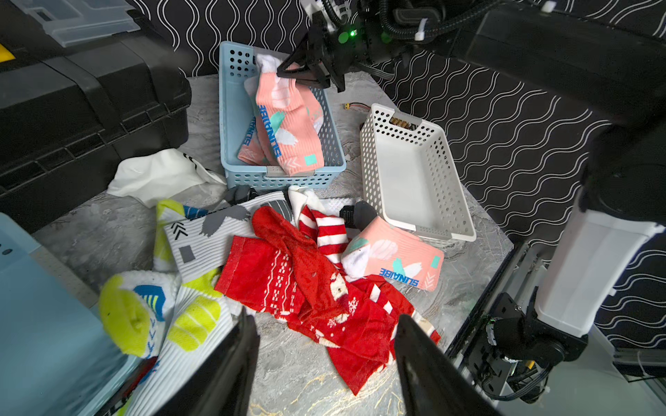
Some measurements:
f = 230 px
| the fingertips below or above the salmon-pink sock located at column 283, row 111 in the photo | Below |
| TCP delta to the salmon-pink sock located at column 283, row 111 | Left: 8.0 cm, up: 2.7 cm, forward: 37.3 cm |
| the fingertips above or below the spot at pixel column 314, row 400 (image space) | Above |
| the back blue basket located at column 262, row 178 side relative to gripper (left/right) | Left |
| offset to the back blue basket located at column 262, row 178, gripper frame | Left: 11.1 cm, down: 6.4 cm, forward: 30.3 cm |
